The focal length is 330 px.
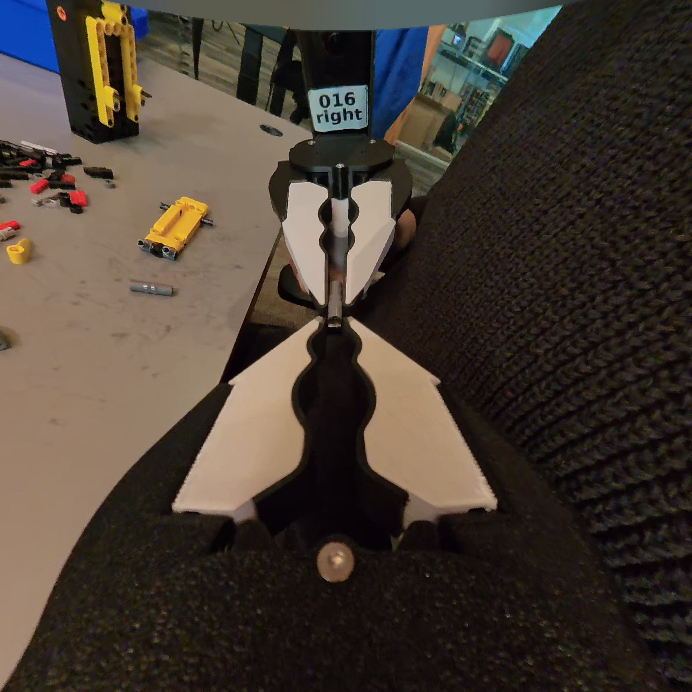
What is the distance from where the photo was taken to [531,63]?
15.7cm

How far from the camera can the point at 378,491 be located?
7.0 cm

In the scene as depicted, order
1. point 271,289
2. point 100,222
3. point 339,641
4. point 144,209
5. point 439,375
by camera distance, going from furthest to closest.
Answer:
point 271,289 → point 144,209 → point 100,222 → point 439,375 → point 339,641

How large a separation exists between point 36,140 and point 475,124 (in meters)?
5.342

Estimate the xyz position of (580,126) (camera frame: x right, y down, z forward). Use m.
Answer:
(0.076, -0.071, 0.110)

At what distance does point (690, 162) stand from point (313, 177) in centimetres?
18.5

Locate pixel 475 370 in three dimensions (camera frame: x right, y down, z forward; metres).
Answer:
(0.047, 0.009, 0.120)

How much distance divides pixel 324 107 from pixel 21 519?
27.2cm

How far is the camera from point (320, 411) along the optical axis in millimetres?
204

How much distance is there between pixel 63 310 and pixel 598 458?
0.806ft

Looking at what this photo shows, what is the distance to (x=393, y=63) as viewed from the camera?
5.082 feet

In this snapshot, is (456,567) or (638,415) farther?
(638,415)

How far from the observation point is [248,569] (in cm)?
5.0

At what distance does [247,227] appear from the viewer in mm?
301

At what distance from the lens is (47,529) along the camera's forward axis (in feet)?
0.394

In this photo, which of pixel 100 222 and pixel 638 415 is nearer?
pixel 638 415

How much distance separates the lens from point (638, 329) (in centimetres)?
7.7

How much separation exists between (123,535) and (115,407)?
0.410ft

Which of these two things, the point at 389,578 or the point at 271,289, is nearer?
the point at 389,578

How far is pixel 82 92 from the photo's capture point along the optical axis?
271 mm

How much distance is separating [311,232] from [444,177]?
0.319 feet

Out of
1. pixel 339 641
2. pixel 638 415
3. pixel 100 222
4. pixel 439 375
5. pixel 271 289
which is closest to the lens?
pixel 339 641

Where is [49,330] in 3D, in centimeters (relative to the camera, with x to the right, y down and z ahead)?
(-15.8, -0.8, 17.0)
